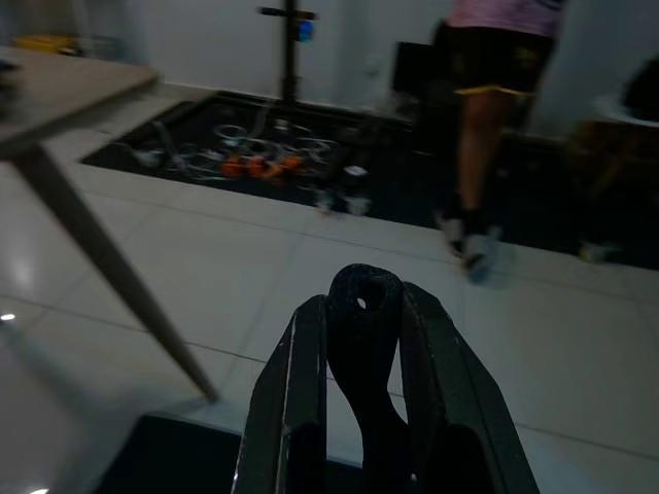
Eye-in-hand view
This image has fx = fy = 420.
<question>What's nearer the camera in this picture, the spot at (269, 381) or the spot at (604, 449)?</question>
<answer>The spot at (269, 381).</answer>
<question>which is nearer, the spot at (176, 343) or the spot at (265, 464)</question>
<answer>The spot at (265, 464).</answer>
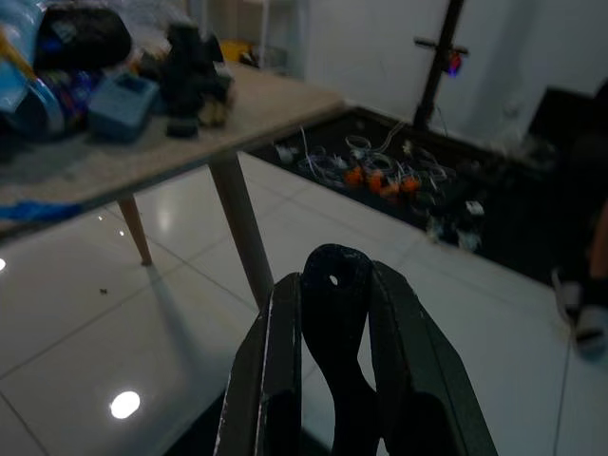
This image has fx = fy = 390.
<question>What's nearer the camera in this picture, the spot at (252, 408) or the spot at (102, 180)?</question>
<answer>The spot at (252, 408).</answer>
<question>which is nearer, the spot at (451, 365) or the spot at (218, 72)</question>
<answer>The spot at (451, 365).</answer>
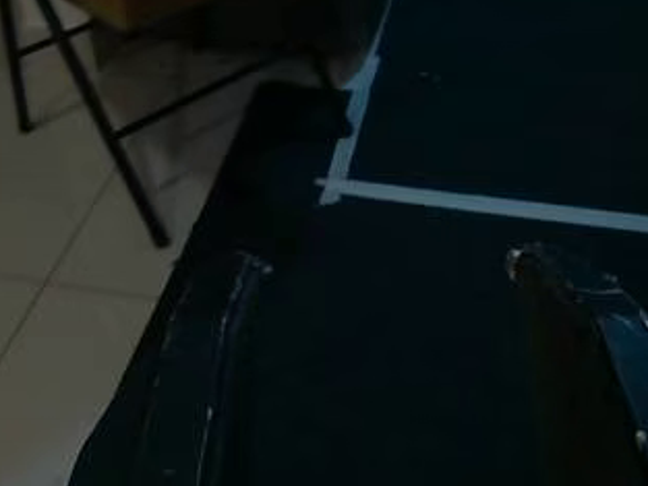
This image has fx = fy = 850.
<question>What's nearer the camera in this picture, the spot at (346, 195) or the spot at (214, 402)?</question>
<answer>The spot at (214, 402).</answer>
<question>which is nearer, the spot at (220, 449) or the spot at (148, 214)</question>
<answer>The spot at (220, 449).</answer>
